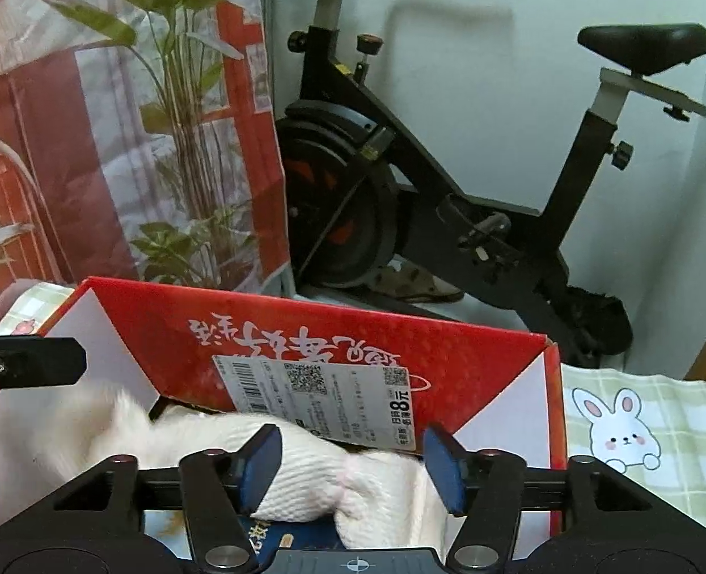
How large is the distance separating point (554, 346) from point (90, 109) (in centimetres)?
65.8

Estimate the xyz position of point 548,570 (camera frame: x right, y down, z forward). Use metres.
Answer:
(0.029, 0.040, 0.046)

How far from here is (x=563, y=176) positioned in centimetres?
69.6

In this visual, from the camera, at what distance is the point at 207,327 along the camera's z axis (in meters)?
0.251

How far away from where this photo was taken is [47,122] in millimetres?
453

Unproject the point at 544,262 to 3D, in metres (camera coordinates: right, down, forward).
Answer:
(0.394, -0.058, 0.812)

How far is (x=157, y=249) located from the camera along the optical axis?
0.708 m

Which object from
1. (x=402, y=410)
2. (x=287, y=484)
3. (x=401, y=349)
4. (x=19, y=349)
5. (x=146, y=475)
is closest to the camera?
(x=146, y=475)

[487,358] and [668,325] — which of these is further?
[668,325]

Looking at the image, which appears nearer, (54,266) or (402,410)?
(402,410)

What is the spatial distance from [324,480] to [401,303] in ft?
3.457

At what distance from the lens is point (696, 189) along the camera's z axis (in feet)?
2.237

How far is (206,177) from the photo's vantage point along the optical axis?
75.1 centimetres

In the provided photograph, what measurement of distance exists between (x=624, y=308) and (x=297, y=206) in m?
0.935

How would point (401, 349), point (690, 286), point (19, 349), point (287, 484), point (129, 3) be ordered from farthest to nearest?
1. point (690, 286)
2. point (129, 3)
3. point (401, 349)
4. point (287, 484)
5. point (19, 349)

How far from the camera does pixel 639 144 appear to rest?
794mm

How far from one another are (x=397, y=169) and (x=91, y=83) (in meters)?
0.656

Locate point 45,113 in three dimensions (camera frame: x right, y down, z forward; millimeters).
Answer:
(-428, -259, 444)

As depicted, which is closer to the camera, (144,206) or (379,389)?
(379,389)

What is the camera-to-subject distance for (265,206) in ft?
2.971

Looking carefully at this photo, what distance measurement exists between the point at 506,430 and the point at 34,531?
19.8 cm

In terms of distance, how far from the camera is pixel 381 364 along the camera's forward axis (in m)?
0.229

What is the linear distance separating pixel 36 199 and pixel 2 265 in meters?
0.105
